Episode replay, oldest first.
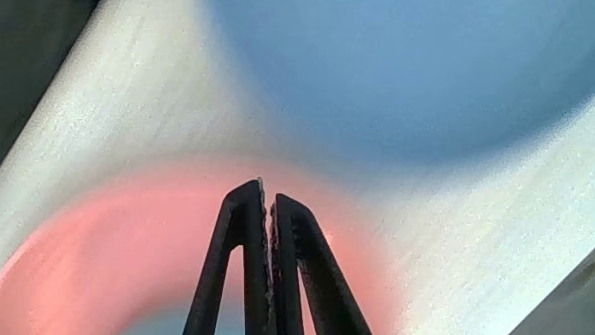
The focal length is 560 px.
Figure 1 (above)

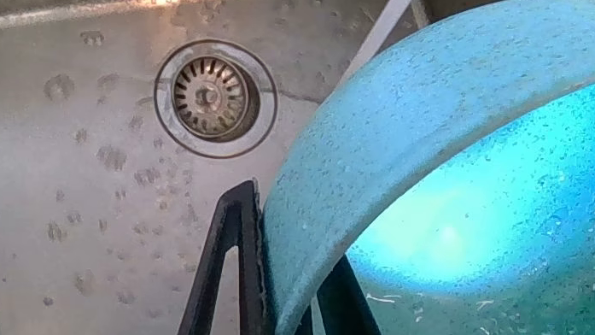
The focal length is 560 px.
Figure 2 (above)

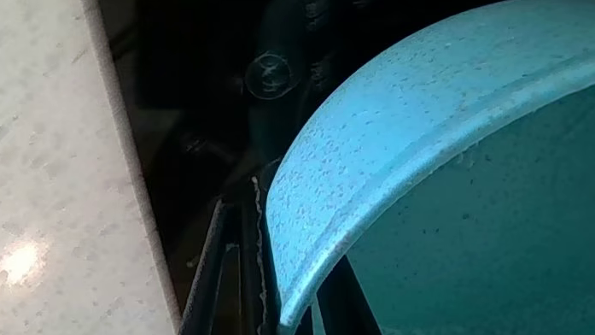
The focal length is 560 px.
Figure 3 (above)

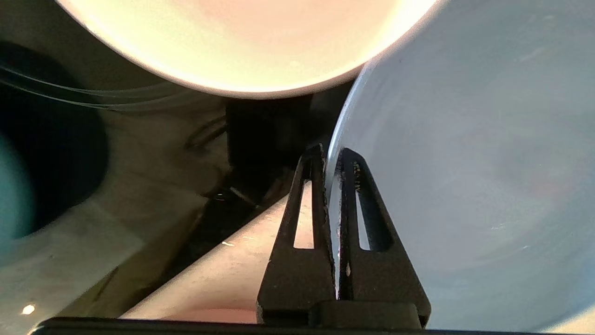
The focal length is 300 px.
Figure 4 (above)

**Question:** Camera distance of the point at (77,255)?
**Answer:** 18.7cm

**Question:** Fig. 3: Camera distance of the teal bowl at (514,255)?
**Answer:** 19.3cm

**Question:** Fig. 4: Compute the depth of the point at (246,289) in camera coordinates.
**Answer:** 19.1cm

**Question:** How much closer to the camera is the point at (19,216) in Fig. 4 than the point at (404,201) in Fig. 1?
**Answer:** 12.5cm

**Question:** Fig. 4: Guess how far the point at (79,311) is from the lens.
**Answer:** 19.7cm

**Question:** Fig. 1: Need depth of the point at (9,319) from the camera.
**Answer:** 23.5cm

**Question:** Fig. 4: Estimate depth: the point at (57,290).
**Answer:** 19.4cm

